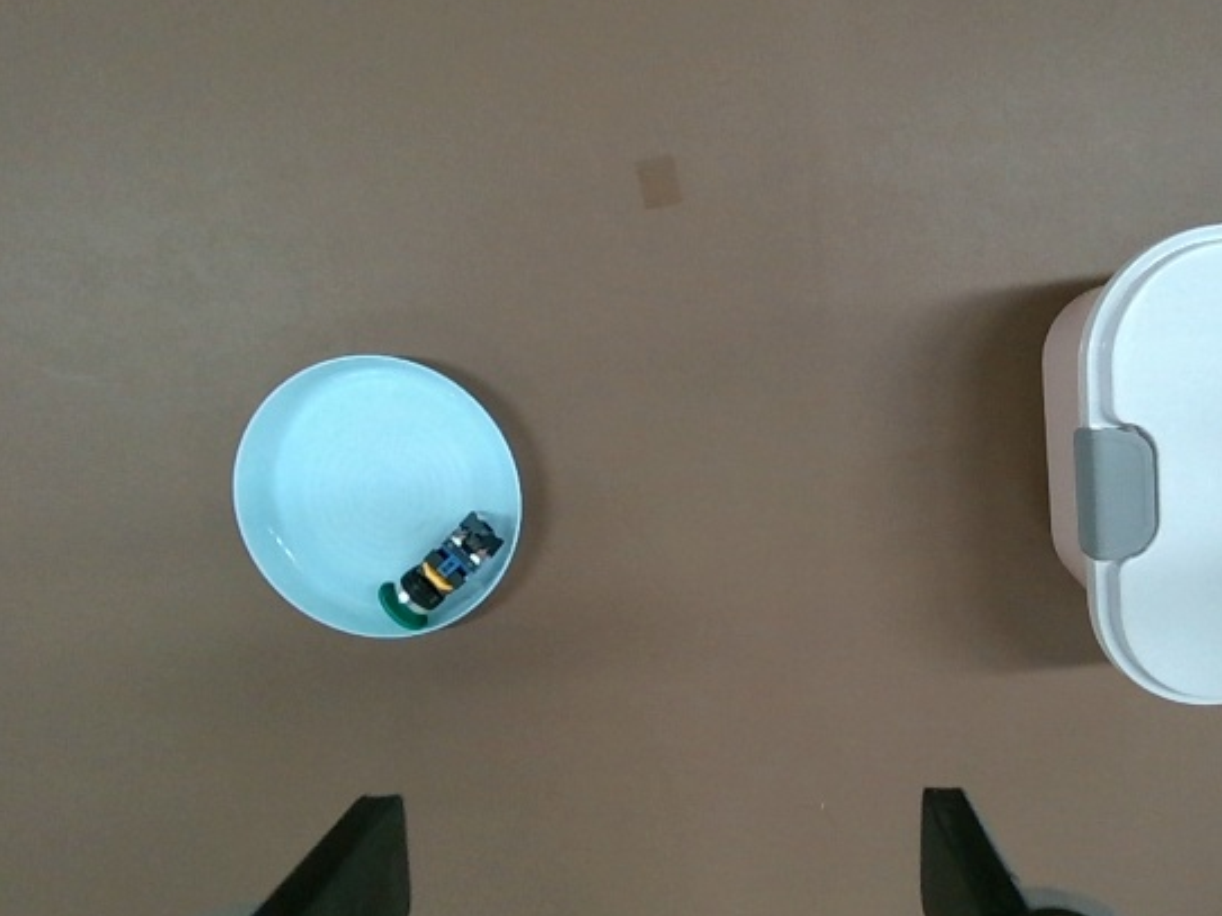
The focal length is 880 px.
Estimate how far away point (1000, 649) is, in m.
0.589
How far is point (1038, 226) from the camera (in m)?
0.542
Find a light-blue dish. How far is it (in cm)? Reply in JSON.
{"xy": [365, 458], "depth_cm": 56.6}
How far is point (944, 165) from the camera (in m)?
0.536
